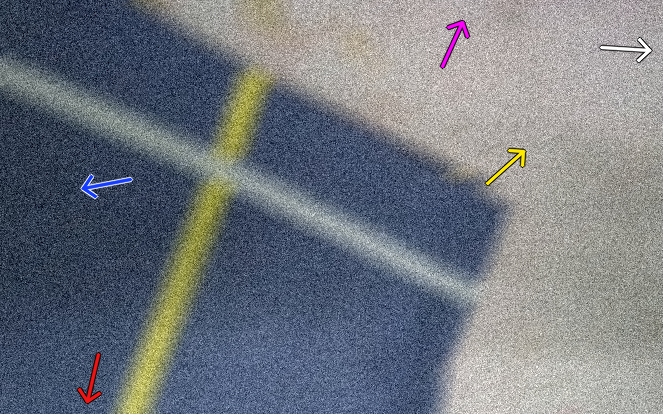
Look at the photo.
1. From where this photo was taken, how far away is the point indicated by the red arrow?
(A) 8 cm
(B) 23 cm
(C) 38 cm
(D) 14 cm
(D) 14 cm
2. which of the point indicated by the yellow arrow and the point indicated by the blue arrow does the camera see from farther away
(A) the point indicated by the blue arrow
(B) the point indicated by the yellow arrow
(B) the point indicated by the yellow arrow
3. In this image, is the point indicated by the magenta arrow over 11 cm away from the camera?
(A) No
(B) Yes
(B) Yes
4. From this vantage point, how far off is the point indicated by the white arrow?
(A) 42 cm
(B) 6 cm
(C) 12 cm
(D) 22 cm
(D) 22 cm
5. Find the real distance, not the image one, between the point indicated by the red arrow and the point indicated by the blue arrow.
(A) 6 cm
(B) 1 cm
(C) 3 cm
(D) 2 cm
(A) 6 cm
